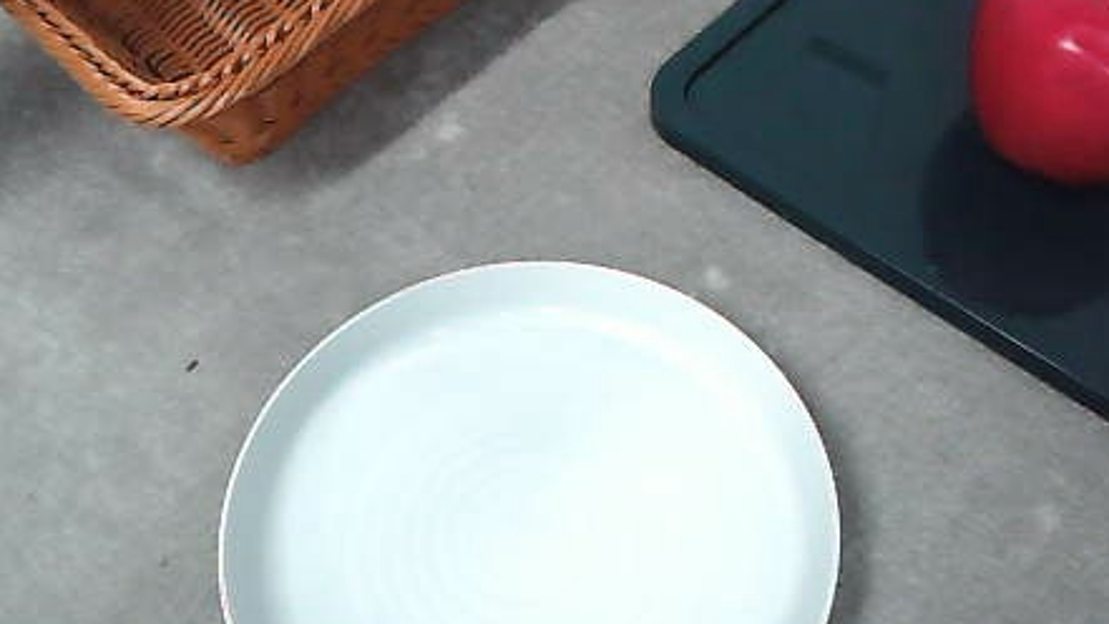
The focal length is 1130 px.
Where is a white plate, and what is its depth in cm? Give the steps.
Position in the image: (546, 464)
Edge pixels: (223, 547), (839, 531)
Apparent span = √((839 − 223)² + (547 − 531)²) = 616 px
True span ≈ 18.5 cm
Distance = focal length × true span / apparent span = 1130 × 18.5 / 616 = 33.9 cm
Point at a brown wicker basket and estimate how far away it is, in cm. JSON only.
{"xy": [212, 16], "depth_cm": 49.3}
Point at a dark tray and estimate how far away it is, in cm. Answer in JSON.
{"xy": [821, 96], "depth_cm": 41.6}
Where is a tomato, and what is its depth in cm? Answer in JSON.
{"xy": [1090, 16], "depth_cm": 33.1}
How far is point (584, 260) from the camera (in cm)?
40.4
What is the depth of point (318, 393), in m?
0.384
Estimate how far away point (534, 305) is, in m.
0.388
